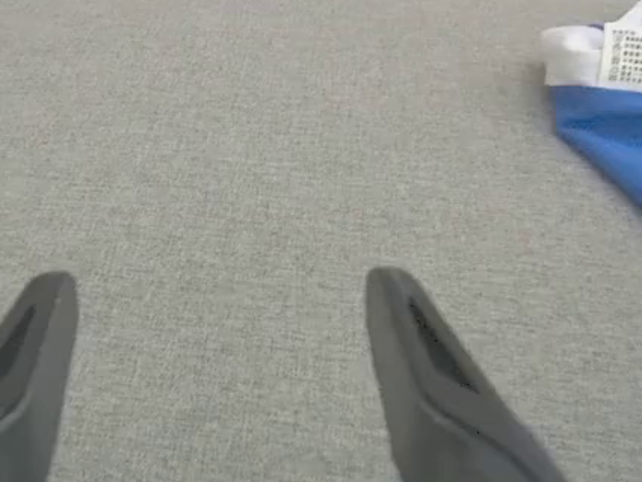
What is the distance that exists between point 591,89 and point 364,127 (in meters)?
0.09

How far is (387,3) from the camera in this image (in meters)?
0.42

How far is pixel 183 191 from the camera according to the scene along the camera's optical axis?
27.9 centimetres

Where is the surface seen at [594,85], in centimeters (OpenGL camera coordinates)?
(10.6, 6.2, -31.2)

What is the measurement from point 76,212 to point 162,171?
0.04m

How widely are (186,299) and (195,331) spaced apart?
0.55 inches

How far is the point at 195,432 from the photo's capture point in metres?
0.21

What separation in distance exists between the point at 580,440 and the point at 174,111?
0.20 meters

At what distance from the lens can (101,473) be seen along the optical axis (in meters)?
0.20

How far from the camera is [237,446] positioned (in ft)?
0.69

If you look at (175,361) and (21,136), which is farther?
(21,136)

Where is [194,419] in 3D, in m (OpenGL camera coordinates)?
(-0.037, -0.052, -0.213)

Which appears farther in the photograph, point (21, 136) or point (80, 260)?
point (21, 136)

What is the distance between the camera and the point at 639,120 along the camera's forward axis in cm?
31.0

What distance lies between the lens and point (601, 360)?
24.6 cm

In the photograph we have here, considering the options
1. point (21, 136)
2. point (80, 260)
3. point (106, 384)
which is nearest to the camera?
point (106, 384)

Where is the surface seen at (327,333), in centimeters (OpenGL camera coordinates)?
(0.1, -2.9, -24.0)

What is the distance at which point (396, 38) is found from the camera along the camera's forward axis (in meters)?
0.39

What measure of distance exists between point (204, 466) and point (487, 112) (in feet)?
0.68

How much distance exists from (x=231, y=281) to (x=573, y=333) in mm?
111

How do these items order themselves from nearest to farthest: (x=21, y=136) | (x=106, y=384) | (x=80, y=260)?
(x=106, y=384), (x=80, y=260), (x=21, y=136)

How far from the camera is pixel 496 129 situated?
0.33 metres

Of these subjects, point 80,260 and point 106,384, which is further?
point 80,260
